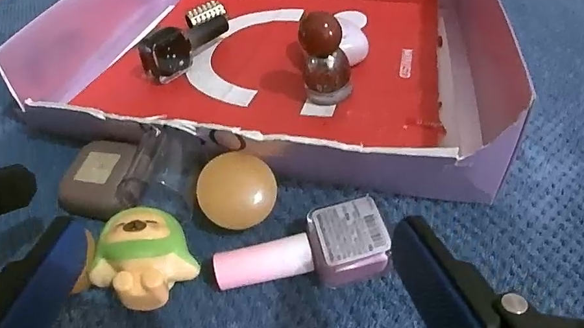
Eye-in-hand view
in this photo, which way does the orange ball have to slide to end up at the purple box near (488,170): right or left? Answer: Right
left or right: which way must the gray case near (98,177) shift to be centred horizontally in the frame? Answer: Right
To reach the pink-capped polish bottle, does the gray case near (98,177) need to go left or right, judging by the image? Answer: Right
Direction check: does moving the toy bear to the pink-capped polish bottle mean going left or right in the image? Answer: Right
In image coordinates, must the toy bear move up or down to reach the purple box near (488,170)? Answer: Up
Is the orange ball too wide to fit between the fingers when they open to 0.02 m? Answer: Yes
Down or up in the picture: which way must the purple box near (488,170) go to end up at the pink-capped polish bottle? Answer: Down
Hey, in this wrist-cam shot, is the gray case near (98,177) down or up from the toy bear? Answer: Up
